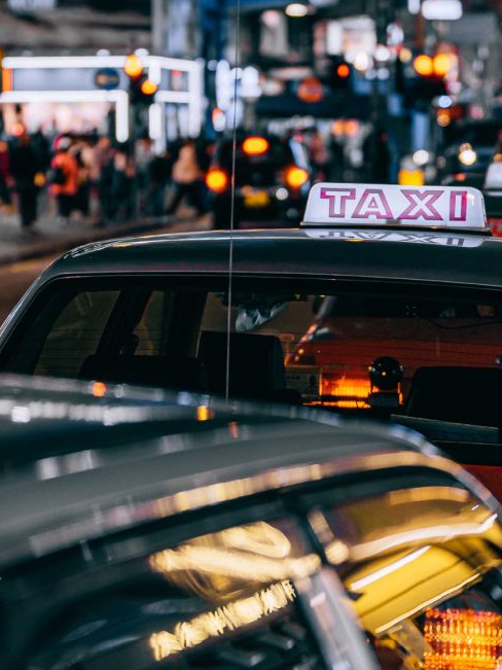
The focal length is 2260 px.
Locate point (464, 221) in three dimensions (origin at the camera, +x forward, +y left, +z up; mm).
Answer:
(6592, -624, 331)

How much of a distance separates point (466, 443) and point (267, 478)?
3430 millimetres

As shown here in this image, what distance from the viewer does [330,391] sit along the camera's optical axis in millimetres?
6487

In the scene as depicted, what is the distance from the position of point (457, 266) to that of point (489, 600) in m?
2.85

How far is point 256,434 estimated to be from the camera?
7.32 feet

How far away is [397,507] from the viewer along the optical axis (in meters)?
2.44

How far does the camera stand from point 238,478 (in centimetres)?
208

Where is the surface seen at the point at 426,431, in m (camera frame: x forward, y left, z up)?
(5.56, -0.43, -0.24)

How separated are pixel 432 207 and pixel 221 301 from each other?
0.67 m

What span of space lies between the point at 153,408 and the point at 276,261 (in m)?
3.33

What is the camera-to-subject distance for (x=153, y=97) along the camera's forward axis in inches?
2216

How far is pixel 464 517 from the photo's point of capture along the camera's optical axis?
263cm

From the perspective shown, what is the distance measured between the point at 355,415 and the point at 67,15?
64.2m

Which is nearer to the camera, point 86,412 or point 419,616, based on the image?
point 86,412

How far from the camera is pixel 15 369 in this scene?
19.6ft

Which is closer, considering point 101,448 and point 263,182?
point 101,448

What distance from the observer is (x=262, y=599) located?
223 cm

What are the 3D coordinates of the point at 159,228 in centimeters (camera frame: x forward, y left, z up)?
(4859, 195, 227)

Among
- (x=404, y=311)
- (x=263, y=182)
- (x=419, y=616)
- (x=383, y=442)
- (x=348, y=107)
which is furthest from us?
(x=348, y=107)

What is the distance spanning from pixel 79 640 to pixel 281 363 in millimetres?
4026

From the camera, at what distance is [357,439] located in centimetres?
238

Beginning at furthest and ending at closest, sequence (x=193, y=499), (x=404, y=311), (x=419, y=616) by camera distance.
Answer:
(x=404, y=311) > (x=419, y=616) > (x=193, y=499)

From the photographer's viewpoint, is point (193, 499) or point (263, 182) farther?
point (263, 182)
